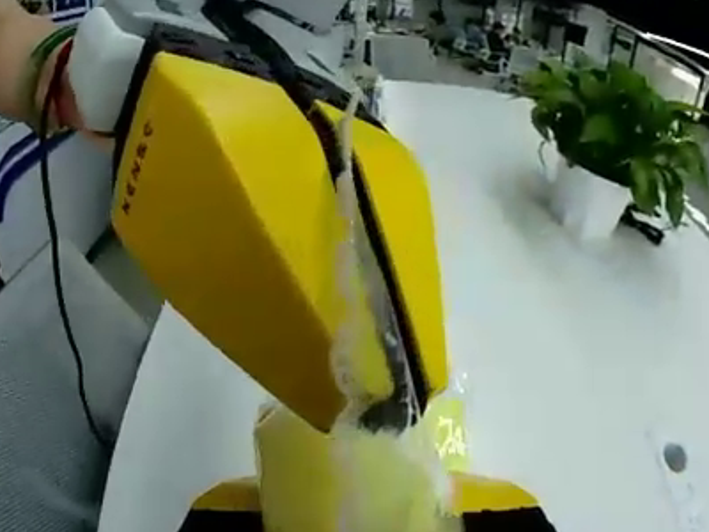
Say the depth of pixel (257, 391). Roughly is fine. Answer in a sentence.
In this image, the depth of pixel (257, 391) is roughly 35 centimetres.
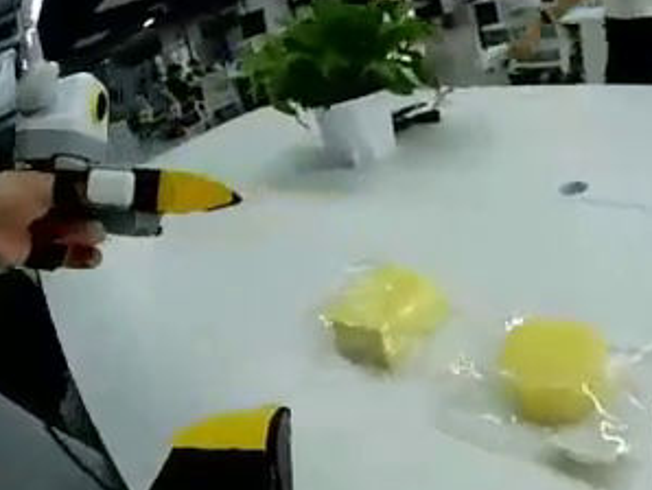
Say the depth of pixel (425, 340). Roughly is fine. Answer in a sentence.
In this image, the depth of pixel (425, 340) is roughly 39 centimetres.
